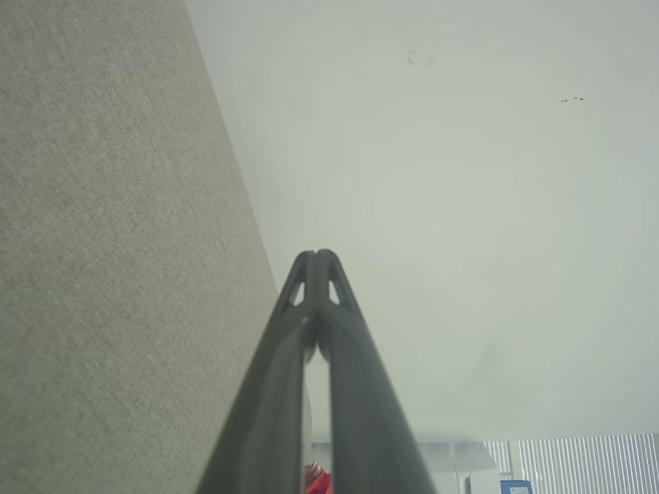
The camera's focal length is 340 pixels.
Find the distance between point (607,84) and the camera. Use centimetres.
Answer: 50.7 centimetres
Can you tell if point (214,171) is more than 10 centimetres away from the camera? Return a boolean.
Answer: true
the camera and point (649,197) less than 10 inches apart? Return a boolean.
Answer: false
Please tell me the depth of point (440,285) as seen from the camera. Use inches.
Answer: 30.5 inches
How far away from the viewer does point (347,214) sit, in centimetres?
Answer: 67.1 centimetres
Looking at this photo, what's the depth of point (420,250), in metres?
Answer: 0.717 metres
